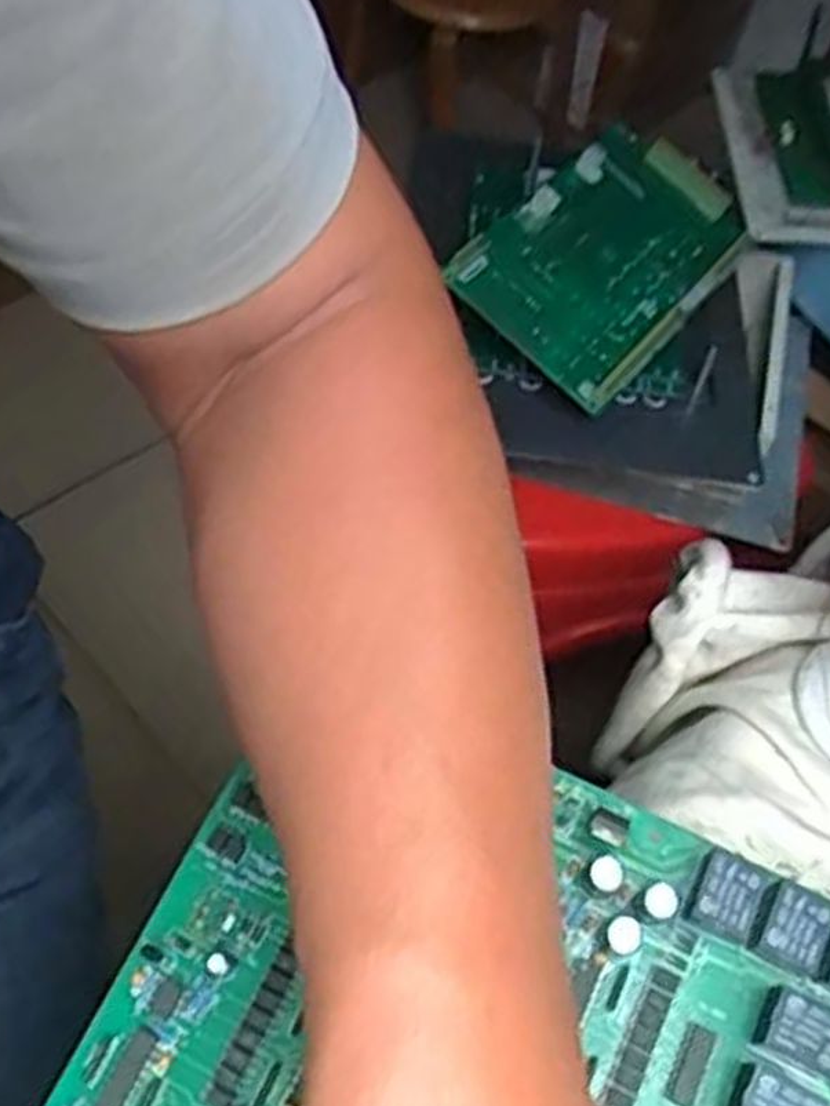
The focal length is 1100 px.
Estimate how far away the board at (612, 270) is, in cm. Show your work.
Edge pixels: (692, 160), (514, 349)
Real size: about 15.7 cm
Size in pixels = sqrt((692 - 514)^2 + (349 - 160)^2) = 260 px
Distance = focal length * real size / size in pixels = 1100 * 15.7 / 260 = 66.4 cm
